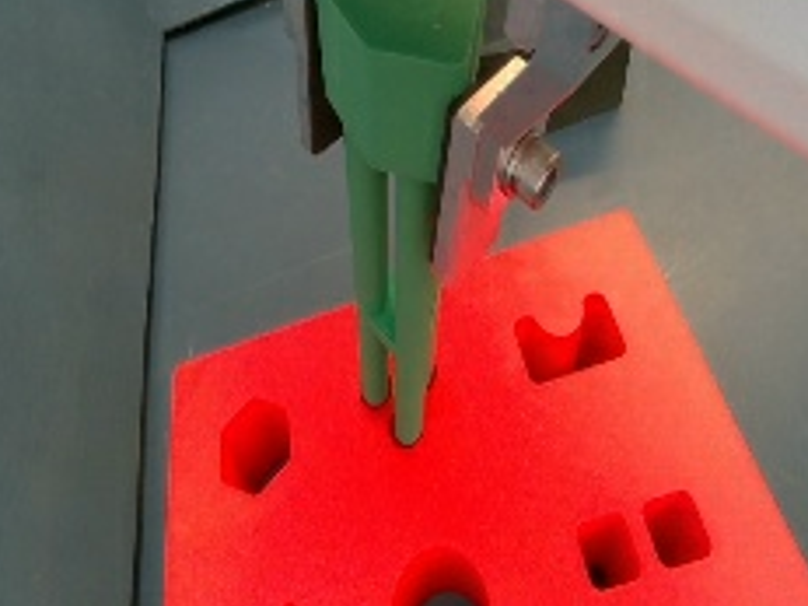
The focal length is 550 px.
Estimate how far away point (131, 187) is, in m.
0.392
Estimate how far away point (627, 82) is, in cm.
36.9
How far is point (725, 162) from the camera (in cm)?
32.3
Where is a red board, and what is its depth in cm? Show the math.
Pixel: (578, 471)
Endpoints: (173, 476), (757, 476)
Size in pixels = 757 - 173 = 584 px
True size ≈ 23.3 cm
Depth = focal length * true size / size in pixels = 550 * 23.3 / 584 = 21.9 cm
